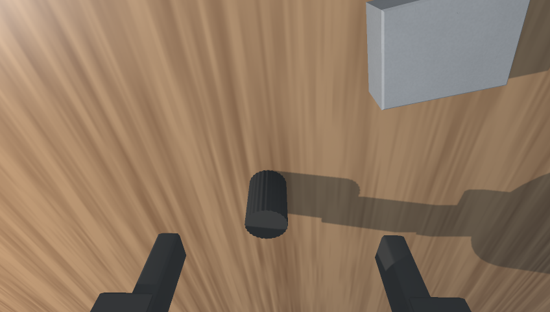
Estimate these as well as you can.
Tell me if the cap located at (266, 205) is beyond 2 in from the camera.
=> Yes.
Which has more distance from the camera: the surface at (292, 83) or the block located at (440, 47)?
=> The surface at (292, 83).
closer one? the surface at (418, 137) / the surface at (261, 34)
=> The surface at (261, 34).
